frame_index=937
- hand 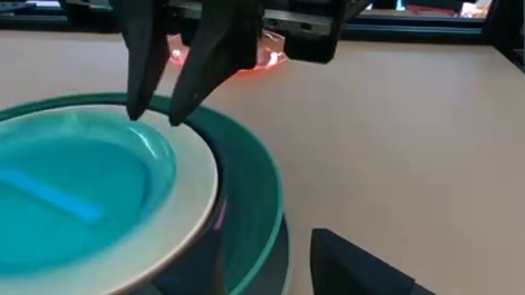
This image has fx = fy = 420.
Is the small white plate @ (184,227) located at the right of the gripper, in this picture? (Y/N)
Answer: N
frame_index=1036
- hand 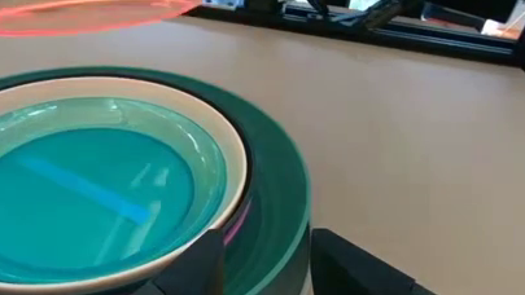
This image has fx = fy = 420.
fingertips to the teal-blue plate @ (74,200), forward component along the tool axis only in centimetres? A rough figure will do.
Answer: 12
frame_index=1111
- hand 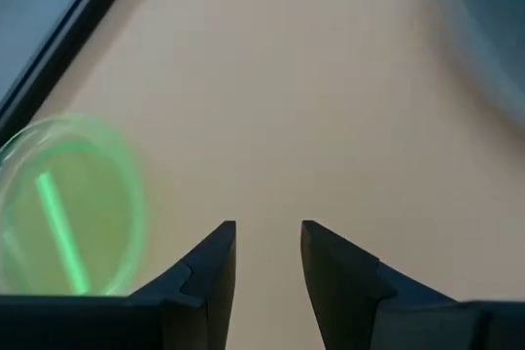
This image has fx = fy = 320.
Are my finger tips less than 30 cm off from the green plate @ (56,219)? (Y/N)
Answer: Y
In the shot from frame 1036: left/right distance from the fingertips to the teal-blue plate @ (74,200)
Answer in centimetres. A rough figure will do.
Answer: left: 10
